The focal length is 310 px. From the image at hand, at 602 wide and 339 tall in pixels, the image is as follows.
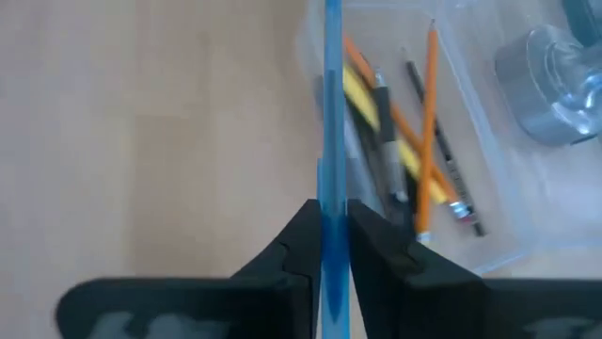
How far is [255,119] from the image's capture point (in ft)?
0.715

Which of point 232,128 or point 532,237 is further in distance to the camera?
point 532,237

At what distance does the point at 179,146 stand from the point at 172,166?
1.4cm

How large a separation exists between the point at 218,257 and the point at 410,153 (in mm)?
153

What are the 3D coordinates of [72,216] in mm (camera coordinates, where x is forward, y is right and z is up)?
(162, -123, -25)

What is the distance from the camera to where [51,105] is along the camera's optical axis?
0.568 ft

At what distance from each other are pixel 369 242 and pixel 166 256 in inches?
5.40

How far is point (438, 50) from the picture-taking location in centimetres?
31.3

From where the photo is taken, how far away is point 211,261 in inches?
7.06

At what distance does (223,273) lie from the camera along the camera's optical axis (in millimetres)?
179

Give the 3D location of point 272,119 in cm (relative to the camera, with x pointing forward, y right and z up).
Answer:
(22.3, -2.2, 3.7)

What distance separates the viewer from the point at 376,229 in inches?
3.24

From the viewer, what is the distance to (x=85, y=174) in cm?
16.9

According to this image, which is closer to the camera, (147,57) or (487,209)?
(147,57)

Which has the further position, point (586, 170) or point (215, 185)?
point (586, 170)

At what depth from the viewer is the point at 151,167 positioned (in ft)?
0.601

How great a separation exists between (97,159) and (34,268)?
0.203 ft

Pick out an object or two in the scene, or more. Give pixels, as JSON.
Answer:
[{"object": "blue pen", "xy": [331, 113]}]
